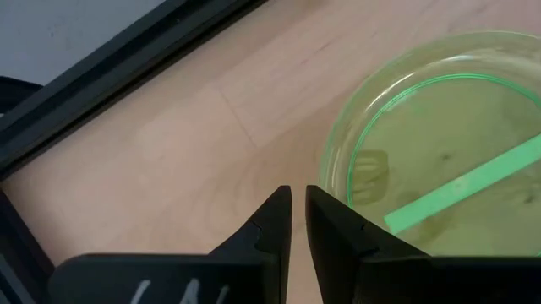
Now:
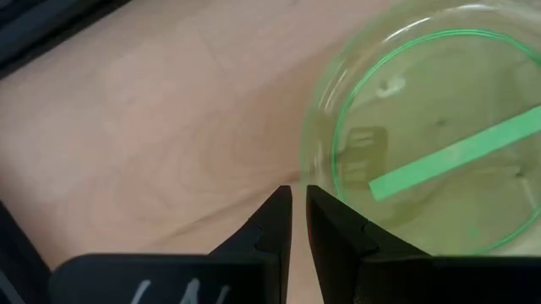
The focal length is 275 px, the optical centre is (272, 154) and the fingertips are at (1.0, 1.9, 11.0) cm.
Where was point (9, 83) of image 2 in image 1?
[56, 151]
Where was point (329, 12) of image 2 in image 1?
[336, 66]
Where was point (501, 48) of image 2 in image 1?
[496, 89]
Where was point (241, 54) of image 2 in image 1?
[259, 110]
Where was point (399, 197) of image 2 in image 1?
[412, 230]
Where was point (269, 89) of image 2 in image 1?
[285, 139]
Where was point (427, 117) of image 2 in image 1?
[431, 152]
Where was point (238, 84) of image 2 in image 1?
[257, 136]
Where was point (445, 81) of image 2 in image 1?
[446, 118]
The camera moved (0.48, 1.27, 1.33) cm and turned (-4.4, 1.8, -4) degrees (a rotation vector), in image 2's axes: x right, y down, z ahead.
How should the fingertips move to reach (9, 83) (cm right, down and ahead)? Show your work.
In image 1: (56, 151)
Lens distortion: small
With the camera's turn undone = (56, 151) rotated by (4.4, -1.8, 4) degrees = (42, 114)
Disparity in x = 42 - 9 = 33 px
Pixels from centre = 42 - 272 = -230 px
Depth = (focal length * move right - pixels from centre * move ahead) / disparity = (275 * 0.48 - (-230) * 1.33) / 33 = (132 - (-305.9)) / 33 = 437.9 / 33 = 13.3 cm
Right of the camera: about -12.9 cm
Down from the camera: about -3.5 cm
From the fingertips = (right, down, depth) - fingertips = (-12.9, -3.5, 13.3) - (1.0, 1.9, 11.0) = (-13.9, -5.4, 2.3) cm
Between the fingers? no
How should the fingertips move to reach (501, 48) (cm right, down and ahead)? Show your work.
In image 1: (496, 89)
Lens distortion: small
With the camera's turn undone = (496, 89) rotated by (4.4, -1.8, 4) degrees = (491, 84)
Disparity in y = 84 - 48 = 36 px
Pixels from centre = 84 - 154 = -70 px
Depth = (focal length * move down - pixels from centre * move ahead) / disparity = (275 * 1.27 - (-70) * 1.33) / 36 = (349.25 - (-93.1)) / 36 = 442.35 / 36 = 12.3 cm
Right of the camera: about 10.4 cm
Down from the camera: about -4.8 cm
From the fingertips = (right, down, depth) - fingertips = (10.4, -4.8, 12.3) - (1.0, 1.9, 11.0) = (9.4, -6.7, 1.3) cm
Between the fingers? no
